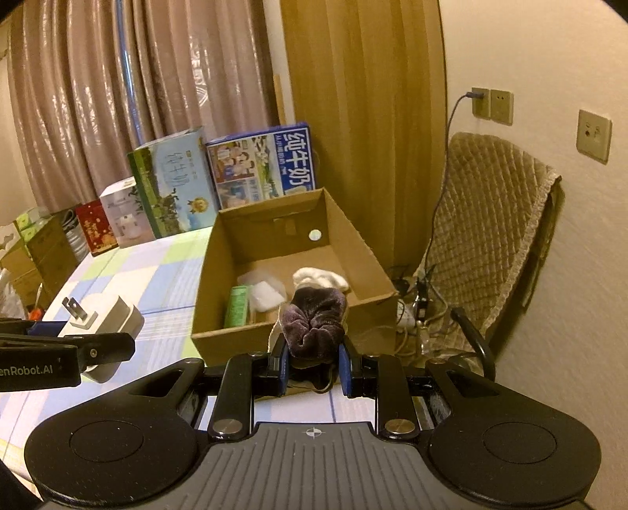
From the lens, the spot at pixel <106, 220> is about 70.8 centimeters away.
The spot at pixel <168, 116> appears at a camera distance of 131.3 centimeters.
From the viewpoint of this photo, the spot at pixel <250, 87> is 132.6 centimeters away.
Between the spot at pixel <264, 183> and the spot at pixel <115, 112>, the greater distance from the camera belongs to the spot at pixel <115, 112>.
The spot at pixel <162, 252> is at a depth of 69.5 centimeters.
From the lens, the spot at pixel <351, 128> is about 79.0 centimeters away.
